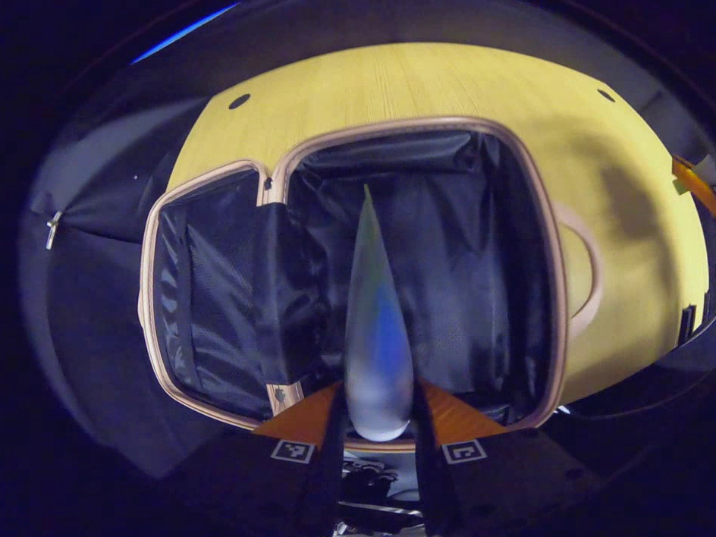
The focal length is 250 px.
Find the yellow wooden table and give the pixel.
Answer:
[427, 80]

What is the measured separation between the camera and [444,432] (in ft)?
0.221

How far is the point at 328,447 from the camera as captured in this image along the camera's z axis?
0.219 feet

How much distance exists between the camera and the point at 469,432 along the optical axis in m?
0.064

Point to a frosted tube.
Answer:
(374, 315)

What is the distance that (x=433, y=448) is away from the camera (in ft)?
0.195

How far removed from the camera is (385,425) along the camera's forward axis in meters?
0.094

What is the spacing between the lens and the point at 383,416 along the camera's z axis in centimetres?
9.4

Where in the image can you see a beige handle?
[596, 277]

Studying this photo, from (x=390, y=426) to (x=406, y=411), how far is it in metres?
0.012

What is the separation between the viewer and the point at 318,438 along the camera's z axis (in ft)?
0.230

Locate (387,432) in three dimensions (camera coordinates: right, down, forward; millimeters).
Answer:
(13, 95, 96)

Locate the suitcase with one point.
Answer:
(555, 299)

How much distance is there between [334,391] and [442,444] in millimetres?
72

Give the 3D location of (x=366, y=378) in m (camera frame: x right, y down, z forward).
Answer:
(0.003, 0.055, 0.098)

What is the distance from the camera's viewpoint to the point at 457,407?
0.288 feet
